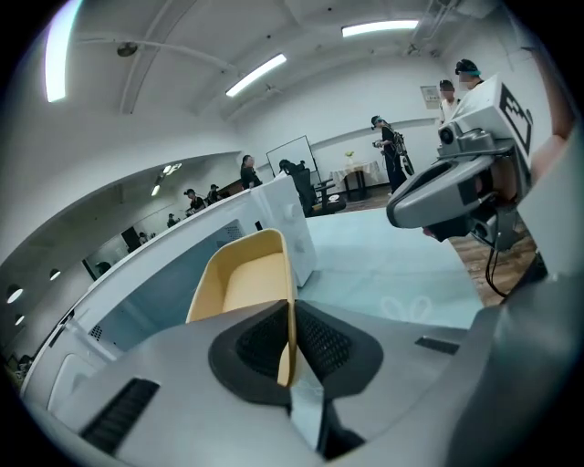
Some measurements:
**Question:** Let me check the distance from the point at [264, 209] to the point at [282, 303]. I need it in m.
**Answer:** About 0.178 m.

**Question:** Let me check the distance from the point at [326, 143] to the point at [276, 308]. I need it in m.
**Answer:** About 3.542 m.

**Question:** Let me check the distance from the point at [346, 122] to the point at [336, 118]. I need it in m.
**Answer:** About 0.243 m.

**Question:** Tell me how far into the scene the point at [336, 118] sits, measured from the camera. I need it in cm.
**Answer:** About 242.8 cm.

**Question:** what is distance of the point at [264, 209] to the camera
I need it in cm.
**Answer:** About 24.4 cm.

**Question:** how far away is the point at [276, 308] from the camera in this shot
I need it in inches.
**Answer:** About 3.7 in.

